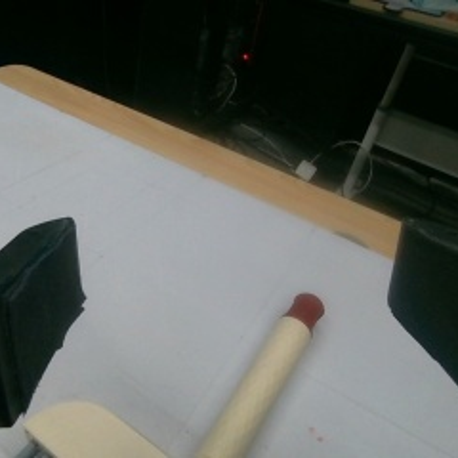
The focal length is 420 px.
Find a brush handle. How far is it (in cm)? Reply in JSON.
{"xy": [231, 434], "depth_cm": 20.6}
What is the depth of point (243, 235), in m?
0.356
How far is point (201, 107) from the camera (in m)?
1.842
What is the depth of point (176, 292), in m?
0.296
